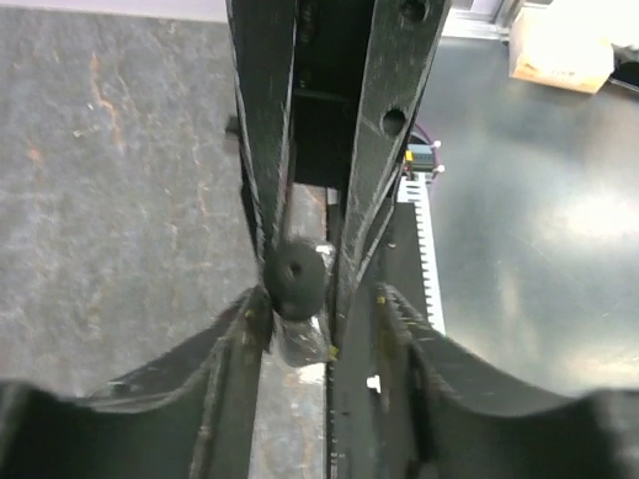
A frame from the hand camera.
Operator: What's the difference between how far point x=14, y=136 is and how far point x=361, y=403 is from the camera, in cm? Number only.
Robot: 11.1
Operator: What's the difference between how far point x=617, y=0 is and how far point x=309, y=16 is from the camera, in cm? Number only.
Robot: 58.8
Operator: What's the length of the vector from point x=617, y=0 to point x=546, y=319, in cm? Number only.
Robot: 54.2
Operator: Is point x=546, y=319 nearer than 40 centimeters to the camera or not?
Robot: no
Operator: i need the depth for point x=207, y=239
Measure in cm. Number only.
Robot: 57.2
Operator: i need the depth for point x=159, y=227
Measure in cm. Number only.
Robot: 57.3
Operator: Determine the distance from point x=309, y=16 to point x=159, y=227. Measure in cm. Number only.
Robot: 46.2
